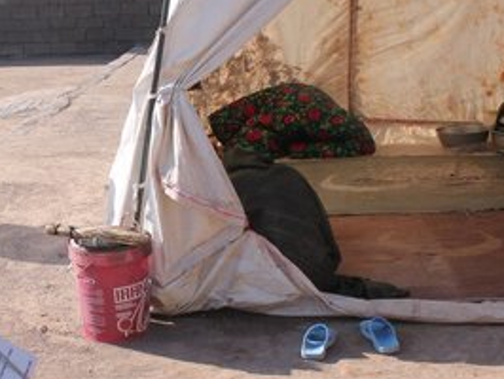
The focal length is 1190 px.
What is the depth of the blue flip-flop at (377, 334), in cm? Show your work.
Edge pixels: (361, 333), (398, 333)
Physical size ≈ 15.4 cm
Size in pixels = 398 - 361 = 37 px
Depth = focal length * physical size / size in pixels = 1190 * 15.4 / 37 = 495.3 cm
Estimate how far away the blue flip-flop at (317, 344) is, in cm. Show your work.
Edge pixels: (317, 322), (317, 361)
Physical size ≈ 15.9 cm
Size in pixels = 361 - 322 = 39 px
Depth = focal length * physical size / size in pixels = 1190 * 15.9 / 39 = 485.2 cm
